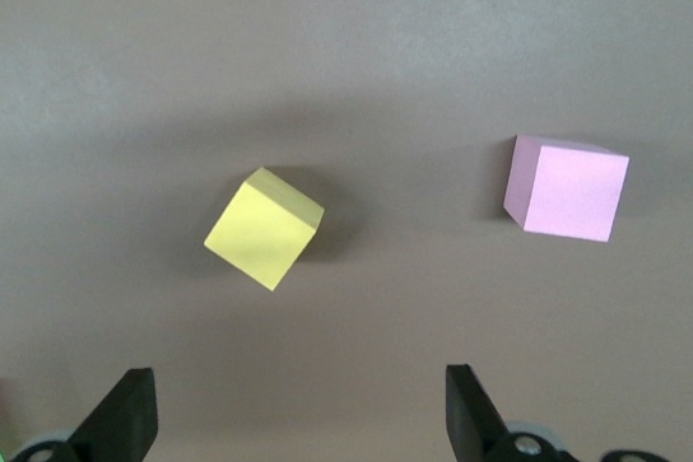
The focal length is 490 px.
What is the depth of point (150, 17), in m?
0.389
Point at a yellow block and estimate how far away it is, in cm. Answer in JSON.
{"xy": [263, 231], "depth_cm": 35.9}
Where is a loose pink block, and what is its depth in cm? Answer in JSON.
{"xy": [564, 190], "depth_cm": 33.2}
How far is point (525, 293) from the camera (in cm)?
41.6
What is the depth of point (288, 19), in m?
0.381
